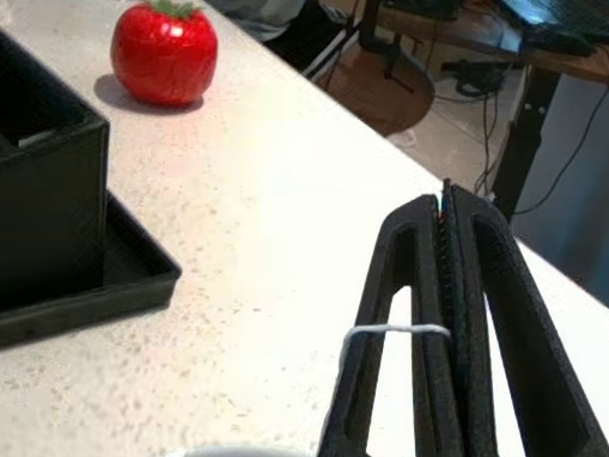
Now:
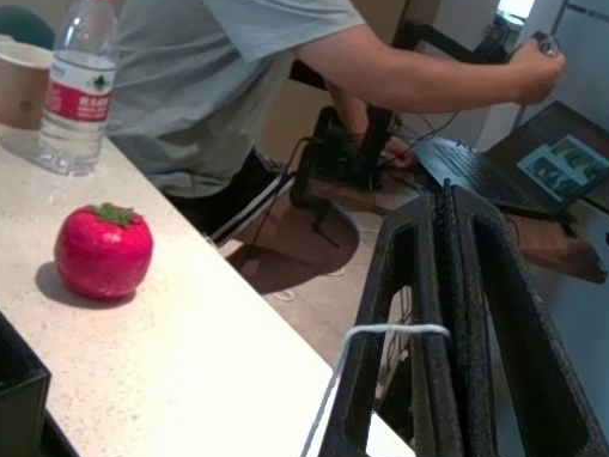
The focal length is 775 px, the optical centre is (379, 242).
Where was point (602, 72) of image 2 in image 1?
out of view
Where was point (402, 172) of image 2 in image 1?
[477, 5]
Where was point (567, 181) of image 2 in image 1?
out of view
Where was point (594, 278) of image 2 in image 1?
out of view
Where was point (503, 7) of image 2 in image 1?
out of view
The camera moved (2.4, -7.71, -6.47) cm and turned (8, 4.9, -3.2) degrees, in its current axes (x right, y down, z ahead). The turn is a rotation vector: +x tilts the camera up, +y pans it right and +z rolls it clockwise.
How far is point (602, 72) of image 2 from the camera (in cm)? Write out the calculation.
Match in image 1: out of view, so can't triangulate
Depth ~ 167.2 cm
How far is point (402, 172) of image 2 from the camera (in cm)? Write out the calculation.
Match in image 1: (477, 5)
Lens distortion: small
With the camera's turn undone = (477, 5) rotated by (-8, -4.9, 3.2) degrees = (418, 124)
Shift in y = 124 - 172 = -48 px
Pixels from centre = 124 - 242 = -118 px
Depth = (focal length * move down - pixels from centre * move ahead) / shift = (775 * (-7.71) - (-118) * (-6.47)) / (-48) = (-5975.25 - 763.46) / (-48) = -6738.71 / (-48) = 140.4 cm
